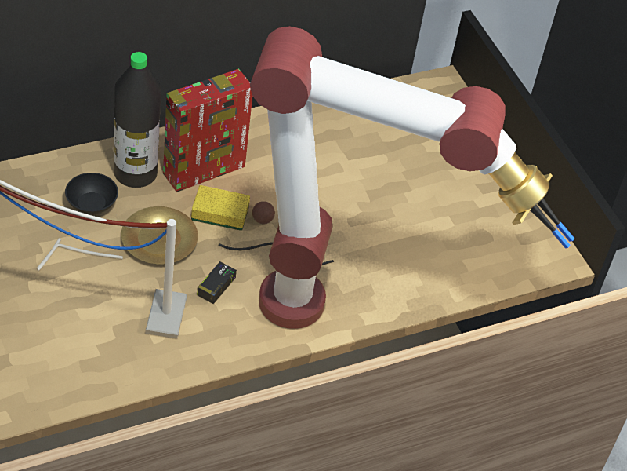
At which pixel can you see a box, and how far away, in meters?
(216, 282), 2.797 meters

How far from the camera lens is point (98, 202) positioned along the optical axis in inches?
115.17

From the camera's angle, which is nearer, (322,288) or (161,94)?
(322,288)

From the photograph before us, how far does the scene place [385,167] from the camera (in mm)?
3083

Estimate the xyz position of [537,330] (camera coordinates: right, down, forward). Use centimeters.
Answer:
(39.1, 16.5, 257.8)

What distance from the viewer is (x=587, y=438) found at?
299.6 centimetres

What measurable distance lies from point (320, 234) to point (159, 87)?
450 millimetres

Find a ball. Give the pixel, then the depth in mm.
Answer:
(263, 212), 2908 mm

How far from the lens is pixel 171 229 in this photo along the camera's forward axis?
2569 millimetres

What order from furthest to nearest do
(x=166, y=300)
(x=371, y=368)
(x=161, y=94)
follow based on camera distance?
(x=161, y=94), (x=166, y=300), (x=371, y=368)

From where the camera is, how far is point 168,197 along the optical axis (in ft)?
9.71

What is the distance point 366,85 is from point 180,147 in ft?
2.01

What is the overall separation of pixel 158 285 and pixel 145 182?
0.26m

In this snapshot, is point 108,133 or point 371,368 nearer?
point 371,368

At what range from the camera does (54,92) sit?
3.16 meters

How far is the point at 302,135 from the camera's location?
96.44 inches

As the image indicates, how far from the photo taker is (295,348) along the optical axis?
2.75 meters

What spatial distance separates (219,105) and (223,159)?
0.16 m

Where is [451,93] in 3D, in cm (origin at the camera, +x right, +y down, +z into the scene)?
(30.5, -31.4, 325.7)
